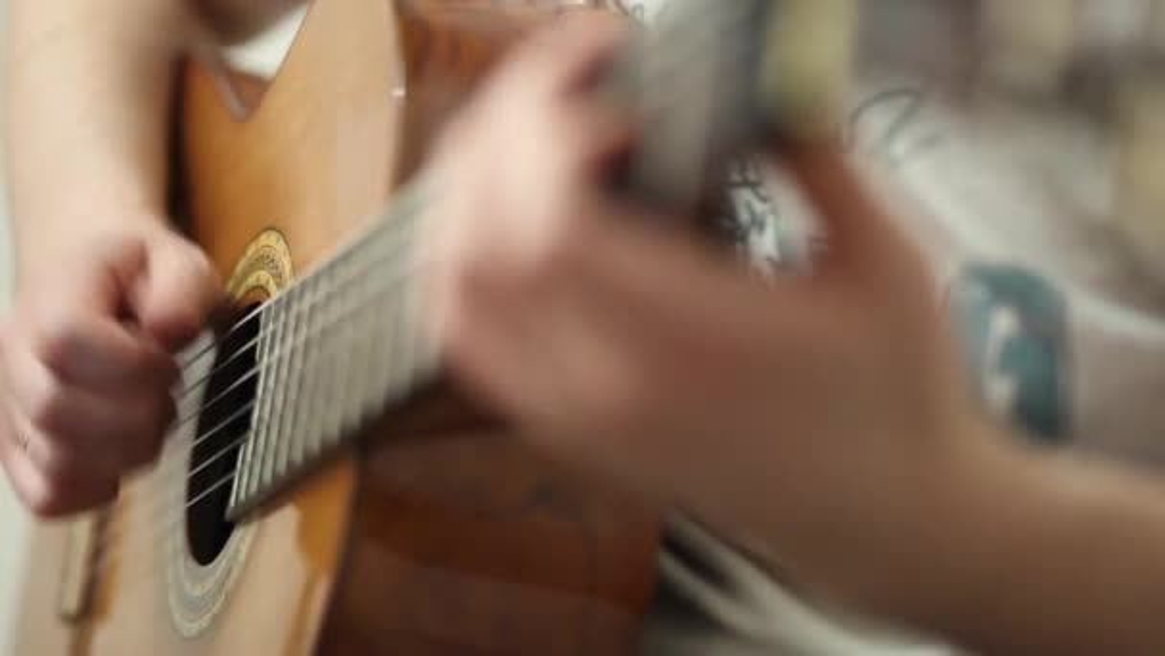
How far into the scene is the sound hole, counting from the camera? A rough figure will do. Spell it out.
thirty-one inches
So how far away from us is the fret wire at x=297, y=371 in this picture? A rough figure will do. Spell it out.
twenty-eight inches
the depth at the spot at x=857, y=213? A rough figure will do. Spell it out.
twenty-one inches
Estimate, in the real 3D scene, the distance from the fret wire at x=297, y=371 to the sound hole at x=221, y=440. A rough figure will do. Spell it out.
four inches
